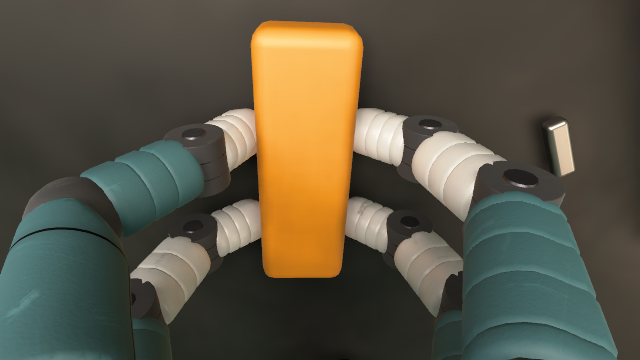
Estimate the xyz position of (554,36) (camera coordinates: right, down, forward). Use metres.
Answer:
(0.077, -0.047, 0.119)

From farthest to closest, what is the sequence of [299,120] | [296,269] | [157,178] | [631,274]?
[631,274] → [296,269] → [299,120] → [157,178]

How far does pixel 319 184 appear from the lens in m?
0.121

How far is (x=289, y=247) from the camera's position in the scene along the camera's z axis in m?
0.135

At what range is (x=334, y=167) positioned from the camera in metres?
0.118

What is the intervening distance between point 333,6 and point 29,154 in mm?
121

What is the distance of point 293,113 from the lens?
0.353ft

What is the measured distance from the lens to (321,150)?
0.375 feet

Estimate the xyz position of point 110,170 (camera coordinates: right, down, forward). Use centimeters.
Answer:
(-4.8, -0.2, 8.2)

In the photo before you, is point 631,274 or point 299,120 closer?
point 299,120

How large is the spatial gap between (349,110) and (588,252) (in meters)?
0.144

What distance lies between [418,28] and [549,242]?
0.081 m

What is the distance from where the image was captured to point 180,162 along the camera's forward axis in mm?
91

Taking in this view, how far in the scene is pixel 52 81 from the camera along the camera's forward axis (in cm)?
11.9

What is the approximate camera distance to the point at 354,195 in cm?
14.8

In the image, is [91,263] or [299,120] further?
[299,120]

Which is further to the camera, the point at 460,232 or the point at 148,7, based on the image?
the point at 460,232

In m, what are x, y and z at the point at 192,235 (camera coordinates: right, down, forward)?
(-0.043, 0.019, 0.120)

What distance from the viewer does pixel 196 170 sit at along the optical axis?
0.094 meters

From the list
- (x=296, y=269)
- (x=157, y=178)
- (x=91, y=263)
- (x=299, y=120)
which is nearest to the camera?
(x=91, y=263)

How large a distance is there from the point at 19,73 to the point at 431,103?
13.8 centimetres

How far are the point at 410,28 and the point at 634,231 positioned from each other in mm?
144
